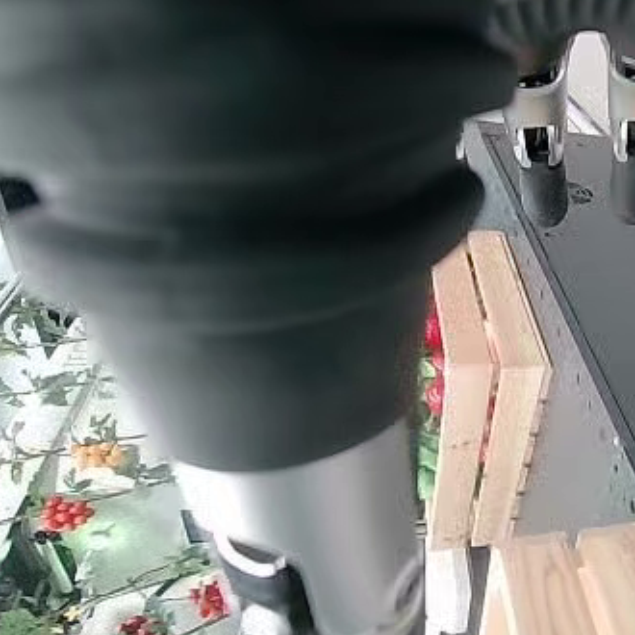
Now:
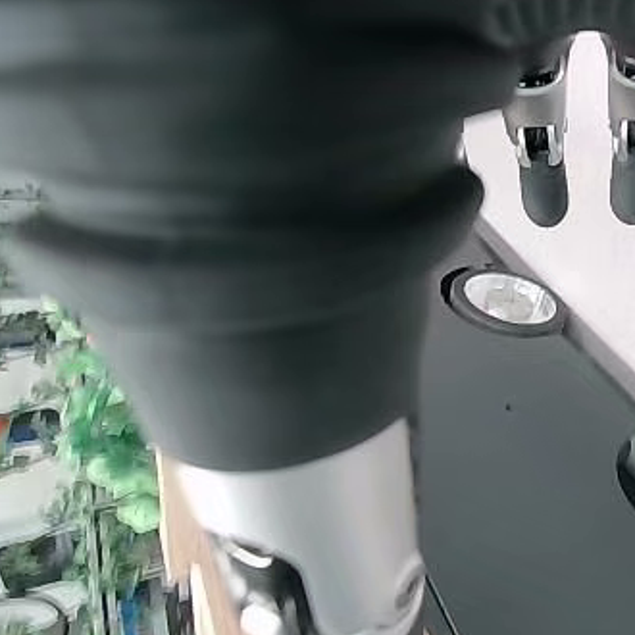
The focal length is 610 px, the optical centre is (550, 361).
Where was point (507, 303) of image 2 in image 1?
out of view
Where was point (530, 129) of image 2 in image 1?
on the gripper
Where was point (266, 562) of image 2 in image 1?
on the gripper
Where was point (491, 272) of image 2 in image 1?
out of view
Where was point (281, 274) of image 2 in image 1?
on the gripper
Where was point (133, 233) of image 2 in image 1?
on the gripper
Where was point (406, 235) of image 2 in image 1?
on the gripper
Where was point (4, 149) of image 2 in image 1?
on the gripper
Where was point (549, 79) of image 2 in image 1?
on the gripper
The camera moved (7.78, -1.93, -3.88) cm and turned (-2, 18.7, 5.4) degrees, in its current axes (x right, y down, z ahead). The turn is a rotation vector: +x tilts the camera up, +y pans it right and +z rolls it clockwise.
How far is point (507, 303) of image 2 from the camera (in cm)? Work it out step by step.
Match in image 1: out of view, so can't triangulate
Estimated depth ≈ 94.2 cm
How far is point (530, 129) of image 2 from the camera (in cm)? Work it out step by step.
Match in image 1: it moves with the camera, so can't triangulate
Estimated depth ≈ 16.6 cm
